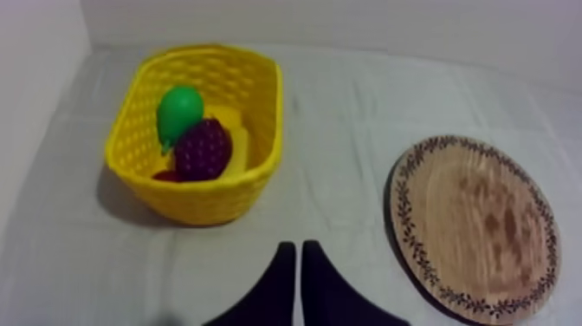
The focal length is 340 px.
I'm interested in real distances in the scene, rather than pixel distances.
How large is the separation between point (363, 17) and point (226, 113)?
1.120 feet

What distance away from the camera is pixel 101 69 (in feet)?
1.859

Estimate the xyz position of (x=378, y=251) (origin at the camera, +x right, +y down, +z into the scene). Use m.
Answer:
(0.110, 0.108, 0.403)

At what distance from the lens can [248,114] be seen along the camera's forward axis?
46.9 centimetres

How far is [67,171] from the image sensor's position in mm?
428

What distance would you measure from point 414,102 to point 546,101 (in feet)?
1.437

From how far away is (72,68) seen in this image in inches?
21.23

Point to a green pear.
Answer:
(178,112)

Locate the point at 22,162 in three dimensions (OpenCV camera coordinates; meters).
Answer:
(-0.425, -0.005, 0.405)

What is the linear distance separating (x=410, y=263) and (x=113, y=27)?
2.252 ft

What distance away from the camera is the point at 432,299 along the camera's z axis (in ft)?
1.199

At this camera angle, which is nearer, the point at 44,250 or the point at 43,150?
the point at 44,250

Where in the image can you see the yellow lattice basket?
[217, 204]

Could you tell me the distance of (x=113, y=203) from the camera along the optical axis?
1.335ft

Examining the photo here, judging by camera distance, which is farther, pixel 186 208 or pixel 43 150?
pixel 43 150

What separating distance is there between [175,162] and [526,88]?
82.2 cm

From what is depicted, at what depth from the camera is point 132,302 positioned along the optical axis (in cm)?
33.3

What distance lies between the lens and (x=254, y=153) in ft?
1.454
